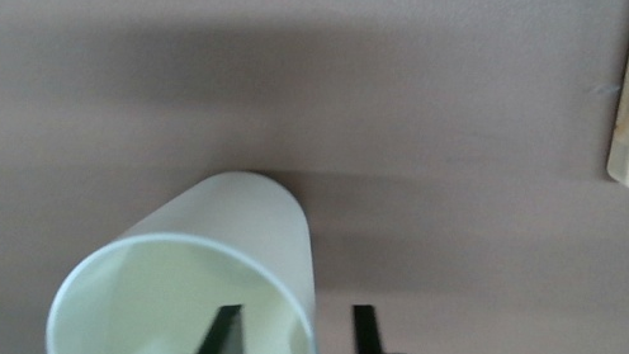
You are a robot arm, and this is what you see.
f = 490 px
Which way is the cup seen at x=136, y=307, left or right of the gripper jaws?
Left
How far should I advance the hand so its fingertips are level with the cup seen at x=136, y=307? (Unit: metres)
Around 0.006 m
